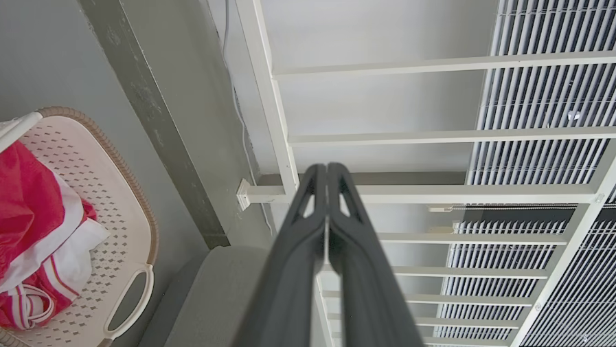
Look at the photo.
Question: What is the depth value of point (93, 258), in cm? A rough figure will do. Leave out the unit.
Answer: 52

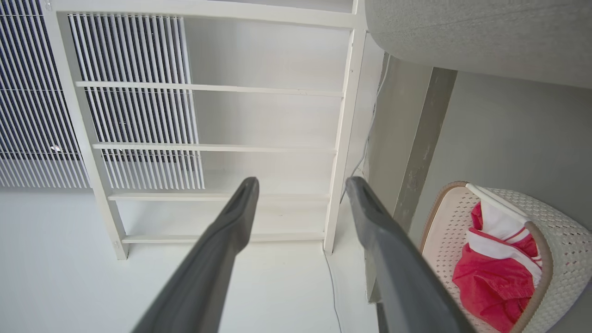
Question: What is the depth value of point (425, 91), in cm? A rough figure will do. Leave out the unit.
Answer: 62

